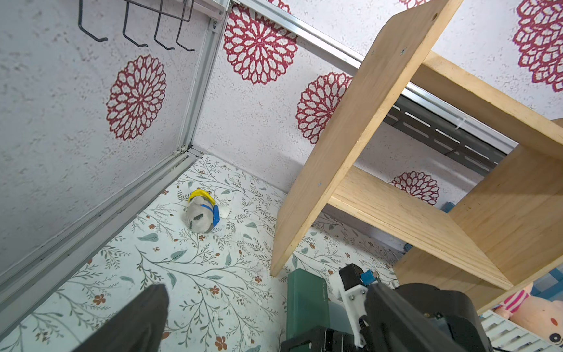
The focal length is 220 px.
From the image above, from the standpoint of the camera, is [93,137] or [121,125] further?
[121,125]

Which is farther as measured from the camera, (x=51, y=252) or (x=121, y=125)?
(x=121, y=125)

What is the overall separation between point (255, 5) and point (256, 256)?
563mm

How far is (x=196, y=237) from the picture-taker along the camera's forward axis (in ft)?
1.418

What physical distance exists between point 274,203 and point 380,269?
1.122 ft

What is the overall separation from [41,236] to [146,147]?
0.233 meters

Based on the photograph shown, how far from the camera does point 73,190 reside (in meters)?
0.356

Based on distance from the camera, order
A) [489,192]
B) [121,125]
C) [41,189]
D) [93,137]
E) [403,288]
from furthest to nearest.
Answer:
[489,192], [121,125], [93,137], [41,189], [403,288]

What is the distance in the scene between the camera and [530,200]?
1.417 ft

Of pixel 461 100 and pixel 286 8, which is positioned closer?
pixel 461 100

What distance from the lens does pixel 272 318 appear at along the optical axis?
0.382 meters

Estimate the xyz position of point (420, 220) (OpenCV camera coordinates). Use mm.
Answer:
(286, 85, 464)

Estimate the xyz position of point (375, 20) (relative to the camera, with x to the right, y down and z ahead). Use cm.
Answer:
(23.1, -35.9, 53.9)

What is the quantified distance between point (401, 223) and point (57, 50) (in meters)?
0.549

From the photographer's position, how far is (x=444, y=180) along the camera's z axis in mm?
707

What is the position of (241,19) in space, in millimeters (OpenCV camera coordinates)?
(-109, -393, 571)

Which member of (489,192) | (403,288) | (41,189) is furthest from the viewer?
(489,192)

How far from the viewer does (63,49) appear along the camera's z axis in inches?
9.58

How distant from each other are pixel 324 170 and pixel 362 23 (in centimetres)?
39.5

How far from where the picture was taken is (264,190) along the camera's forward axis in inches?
25.97

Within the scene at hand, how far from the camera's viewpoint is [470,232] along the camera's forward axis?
1.687 ft

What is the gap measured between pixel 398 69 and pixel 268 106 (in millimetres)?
432

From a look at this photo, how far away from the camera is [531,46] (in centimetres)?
52.5
